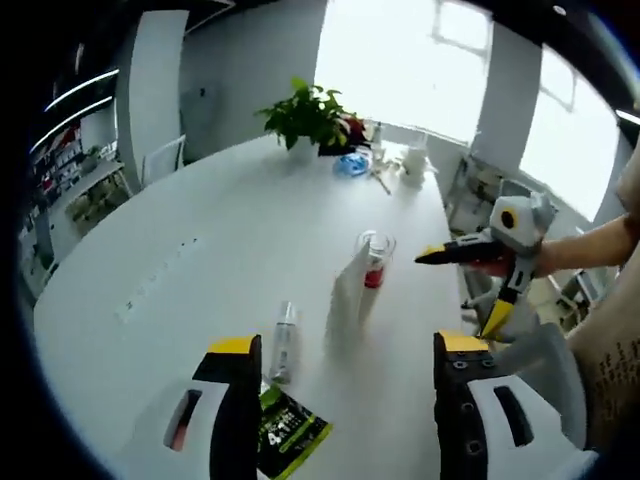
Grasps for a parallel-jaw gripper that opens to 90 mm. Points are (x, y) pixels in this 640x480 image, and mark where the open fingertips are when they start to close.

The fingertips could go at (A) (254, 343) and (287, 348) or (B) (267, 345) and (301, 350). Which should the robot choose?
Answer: B

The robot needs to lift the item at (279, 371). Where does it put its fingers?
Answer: [[269, 339], [300, 348]]

